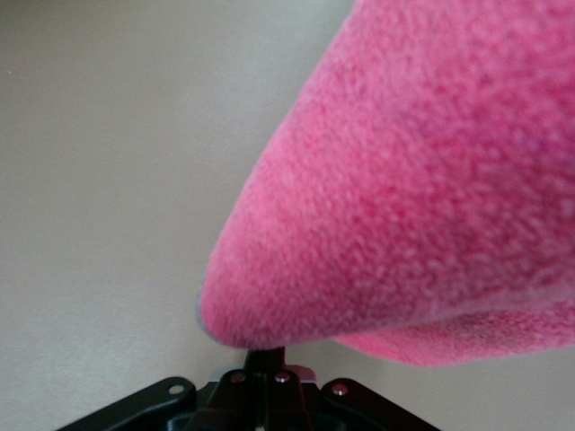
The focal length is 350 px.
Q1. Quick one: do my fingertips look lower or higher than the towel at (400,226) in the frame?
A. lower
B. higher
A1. A. lower

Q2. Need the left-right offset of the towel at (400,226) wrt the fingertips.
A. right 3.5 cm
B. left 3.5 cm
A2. A. right 3.5 cm

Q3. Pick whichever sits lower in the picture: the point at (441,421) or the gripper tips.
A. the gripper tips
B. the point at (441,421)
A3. B. the point at (441,421)

